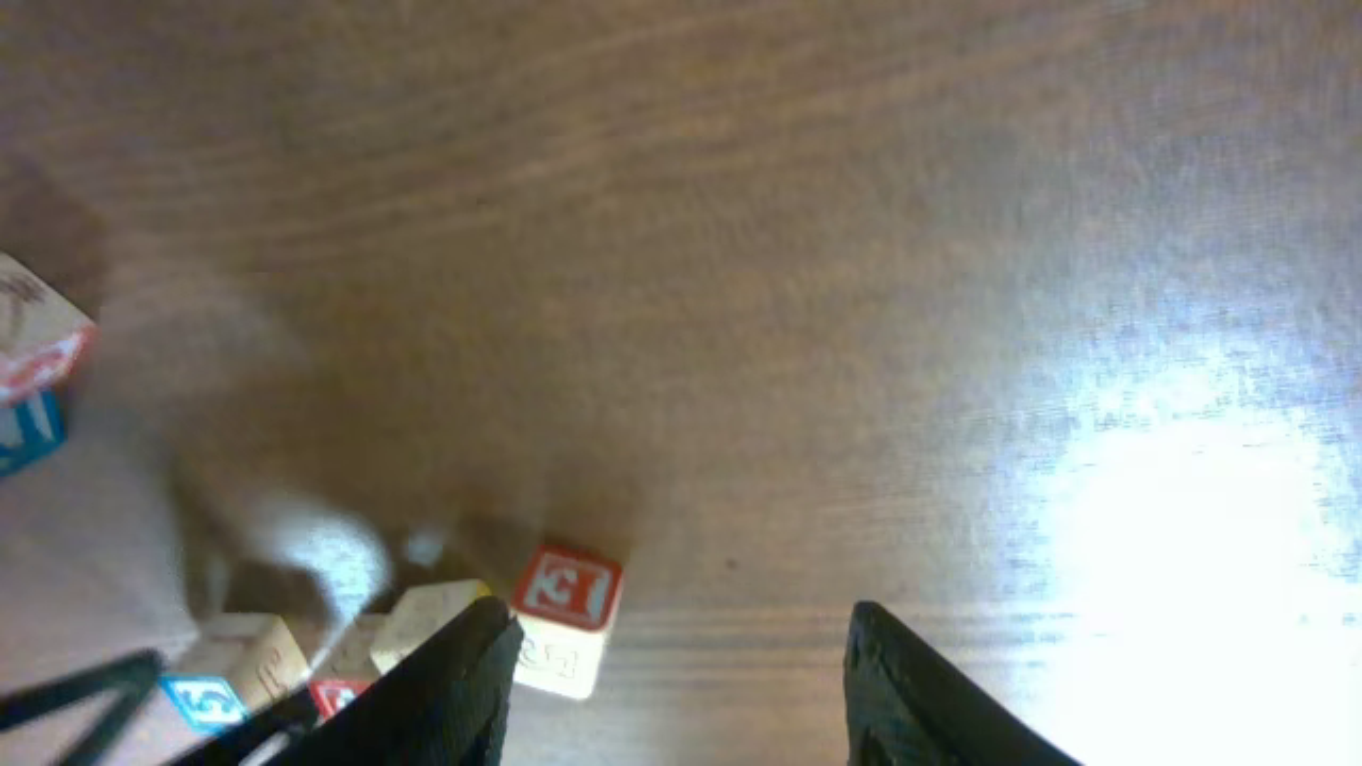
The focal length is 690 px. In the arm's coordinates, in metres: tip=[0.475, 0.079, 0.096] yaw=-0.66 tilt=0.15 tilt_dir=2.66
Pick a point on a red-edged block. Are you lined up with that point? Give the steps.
Red-edged block: pixel (569, 584)
Going straight down, the gripper lands at: (733, 347)
Gap right in the image ≈ -0.047 m
Gap up in the image ≈ -0.081 m
Image right, in the arm's axes = (cos(yaw), sin(yaw)) = (cos(-0.66), sin(-0.66)) = (0.790, -0.613)
Image up, in the arm's axes = (-sin(yaw), cos(yaw)) = (0.613, 0.790)
Move = gap right × image right + gap up × image up = -0.047 × (0.790, -0.613) + (-0.081) × (0.613, 0.790) = (-0.087, -0.035) m
Target = tip + move = (0.475, 0.079) + (-0.087, -0.035) = (0.388, 0.044) m
Distance to move = √((-0.087)² + (-0.035)²) = 0.094 m
Lined up (within 0.02 m)? 0.094 ≥ 0.02, so no
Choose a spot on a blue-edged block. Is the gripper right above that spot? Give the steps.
Blue-edged block: pixel (39, 428)
Going straight down, the gripper lands at: (733, 347)
Gap right in the image ≈ -0.230 m
Gap up in the image ≈ -0.043 m
Image right, in the arm's axes = (cos(yaw), sin(yaw)) = (cos(-0.66), sin(-0.66)) = (0.790, -0.613)
Image up, in the arm's axes = (-sin(yaw), cos(yaw)) = (0.613, 0.790)
Move = gap right × image right + gap up × image up = -0.230 × (0.790, -0.613) + (-0.043) × (0.613, 0.790) = (-0.208, 0.107) m
Target = tip + move = (0.475, 0.079) + (-0.208, 0.107) = (0.267, 0.186) m
Distance to move = √((-0.208)² + 0.107²) = 0.234 m
Lined up (within 0.02 m)? 0.234 ≥ 0.02, so no
